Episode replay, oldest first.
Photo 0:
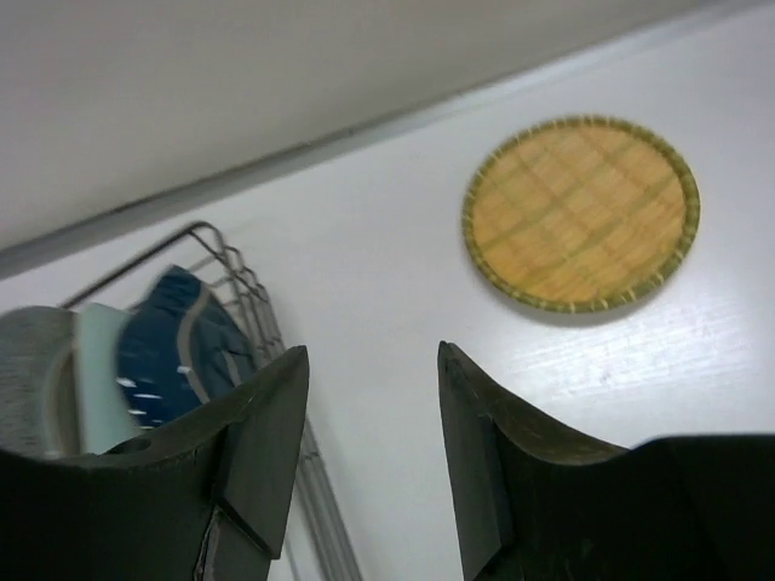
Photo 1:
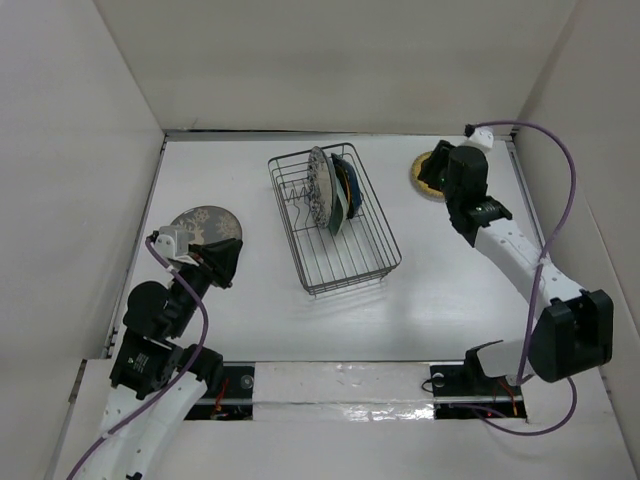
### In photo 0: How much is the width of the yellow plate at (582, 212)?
176 mm, roughly.

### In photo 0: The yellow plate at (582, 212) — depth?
390 mm or so.

